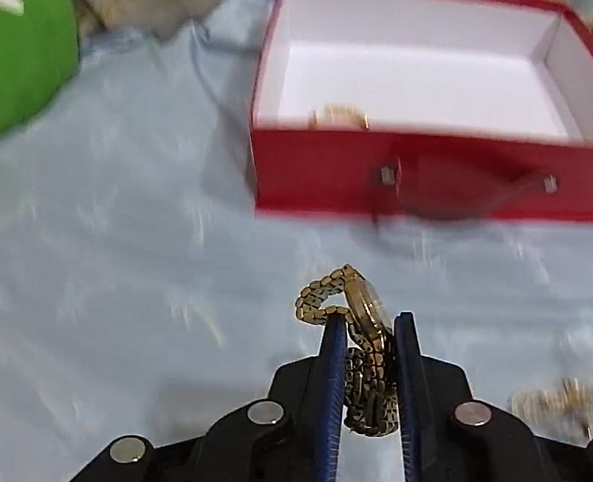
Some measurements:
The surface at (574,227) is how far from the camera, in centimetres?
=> Around 34.4 centimetres.
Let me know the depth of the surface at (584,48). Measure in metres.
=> Around 0.376 metres.
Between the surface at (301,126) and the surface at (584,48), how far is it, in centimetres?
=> Around 33.5 centimetres.
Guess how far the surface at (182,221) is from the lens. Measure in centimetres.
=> Around 35.3 centimetres.
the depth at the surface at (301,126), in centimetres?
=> Around 28.7 centimetres.
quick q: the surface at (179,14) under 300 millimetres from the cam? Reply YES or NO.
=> NO.
